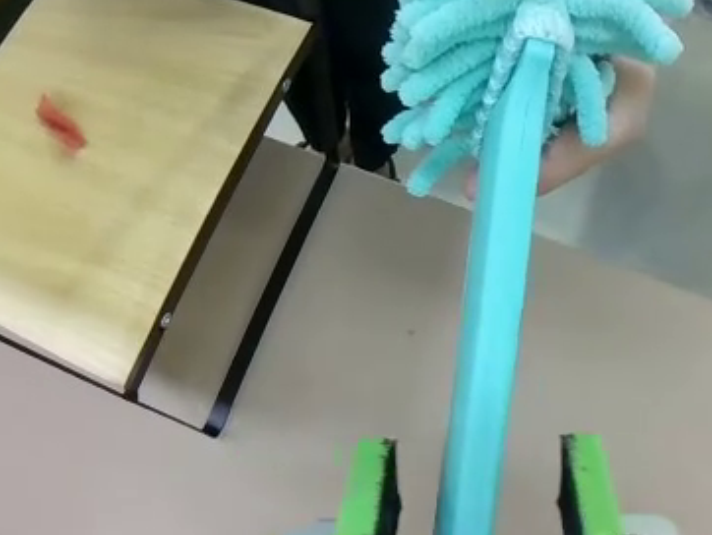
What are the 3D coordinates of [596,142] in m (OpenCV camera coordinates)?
(0.061, -0.032, 0.172)

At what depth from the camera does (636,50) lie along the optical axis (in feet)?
0.49

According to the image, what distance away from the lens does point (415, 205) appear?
483 mm

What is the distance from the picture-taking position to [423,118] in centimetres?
16.9

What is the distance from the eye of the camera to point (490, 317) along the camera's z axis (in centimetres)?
14.0

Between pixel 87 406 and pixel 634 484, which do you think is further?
pixel 87 406

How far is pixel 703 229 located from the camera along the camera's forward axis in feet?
4.61

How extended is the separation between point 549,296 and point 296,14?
45.8 centimetres

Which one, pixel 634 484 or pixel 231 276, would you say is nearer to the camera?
pixel 634 484

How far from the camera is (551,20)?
144 millimetres

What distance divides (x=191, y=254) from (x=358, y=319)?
0.17 m

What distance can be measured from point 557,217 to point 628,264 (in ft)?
0.59

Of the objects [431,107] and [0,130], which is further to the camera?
[0,130]

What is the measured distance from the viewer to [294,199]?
0.49m

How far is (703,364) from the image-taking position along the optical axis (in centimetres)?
43.9

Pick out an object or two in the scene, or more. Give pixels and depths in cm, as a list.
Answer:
- duster (520, 10): 14.6 cm

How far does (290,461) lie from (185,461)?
0.07m

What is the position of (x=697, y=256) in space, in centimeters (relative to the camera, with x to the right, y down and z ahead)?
(72.4, -2.3, 138.8)
